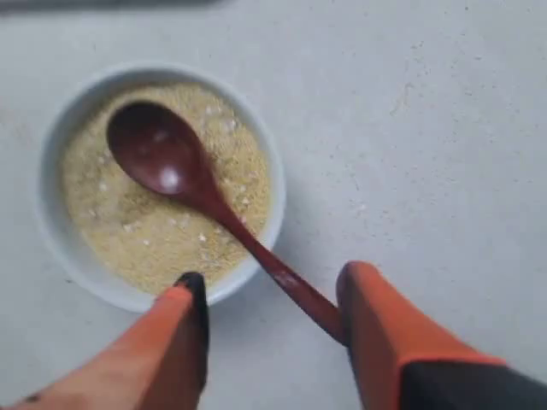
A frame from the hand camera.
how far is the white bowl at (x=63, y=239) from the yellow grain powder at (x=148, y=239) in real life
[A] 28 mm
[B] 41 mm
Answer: [B]
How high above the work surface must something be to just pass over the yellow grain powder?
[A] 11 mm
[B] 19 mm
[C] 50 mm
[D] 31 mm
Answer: [C]
